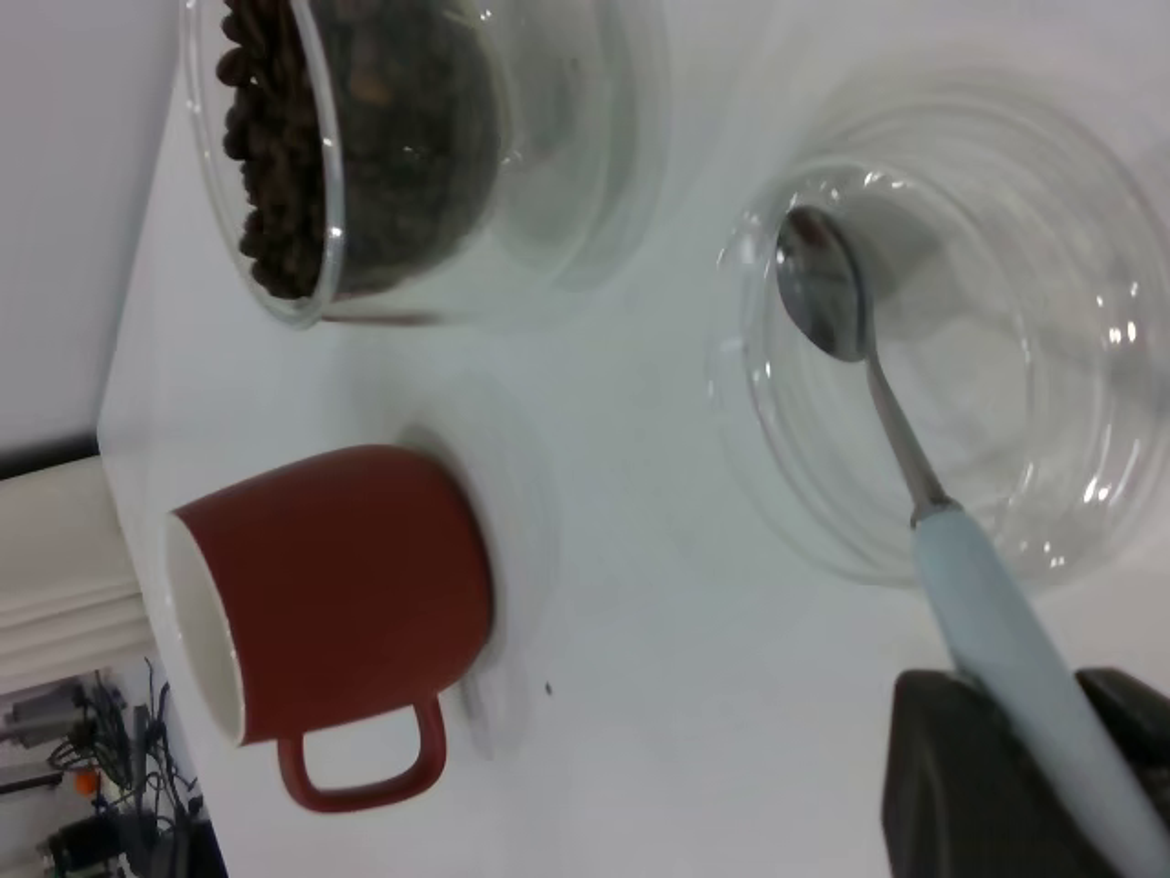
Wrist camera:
Can I get the width of the red cup?
Answer:
~109 mm
